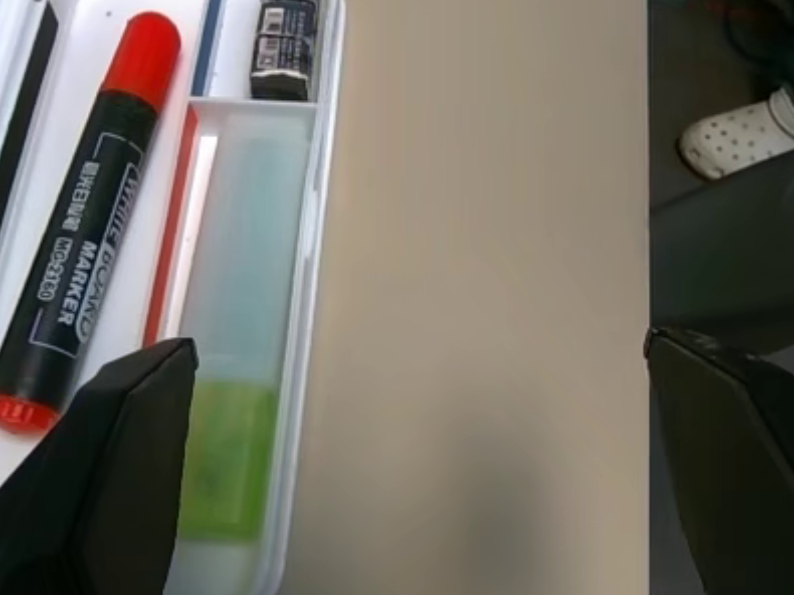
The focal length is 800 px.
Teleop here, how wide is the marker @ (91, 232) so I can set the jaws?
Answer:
19 mm
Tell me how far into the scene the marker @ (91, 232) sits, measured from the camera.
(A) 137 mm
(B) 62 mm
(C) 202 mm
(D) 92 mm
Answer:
C
